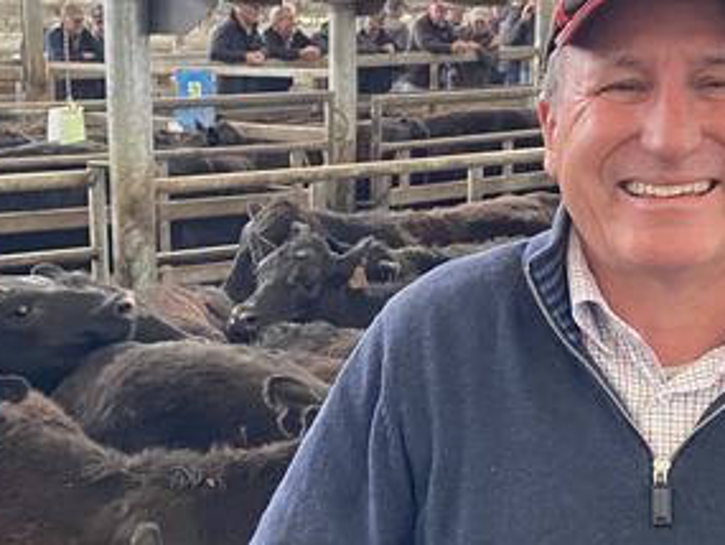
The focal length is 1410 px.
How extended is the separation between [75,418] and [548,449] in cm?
430

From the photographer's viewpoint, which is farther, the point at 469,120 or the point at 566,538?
the point at 469,120

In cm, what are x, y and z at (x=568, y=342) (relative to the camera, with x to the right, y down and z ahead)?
(22, 7, 150)

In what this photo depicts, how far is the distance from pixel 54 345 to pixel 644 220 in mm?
4524

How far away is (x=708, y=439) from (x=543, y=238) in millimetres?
317

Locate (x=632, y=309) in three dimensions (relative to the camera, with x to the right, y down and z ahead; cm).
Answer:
(30, 4, 158)

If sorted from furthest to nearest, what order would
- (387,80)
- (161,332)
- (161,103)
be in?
1. (387,80)
2. (161,103)
3. (161,332)

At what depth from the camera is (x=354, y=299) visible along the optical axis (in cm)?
718

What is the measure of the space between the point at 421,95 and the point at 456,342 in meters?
9.54

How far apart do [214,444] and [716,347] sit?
382 cm

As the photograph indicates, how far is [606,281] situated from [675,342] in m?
0.10

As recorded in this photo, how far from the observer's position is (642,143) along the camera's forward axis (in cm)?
155

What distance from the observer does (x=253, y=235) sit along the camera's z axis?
7.80m

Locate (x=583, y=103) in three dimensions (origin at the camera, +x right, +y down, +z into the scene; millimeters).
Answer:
(245, -187, 1580)

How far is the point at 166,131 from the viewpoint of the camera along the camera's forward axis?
11.8 m

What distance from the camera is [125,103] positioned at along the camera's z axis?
648cm

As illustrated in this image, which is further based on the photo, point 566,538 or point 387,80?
point 387,80

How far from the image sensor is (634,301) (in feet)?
5.18

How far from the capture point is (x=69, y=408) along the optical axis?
5.62 m

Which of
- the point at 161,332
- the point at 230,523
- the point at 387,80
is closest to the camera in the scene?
the point at 230,523

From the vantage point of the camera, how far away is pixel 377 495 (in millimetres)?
1496

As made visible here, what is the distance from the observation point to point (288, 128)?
11.3 meters

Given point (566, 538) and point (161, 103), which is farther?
point (161, 103)
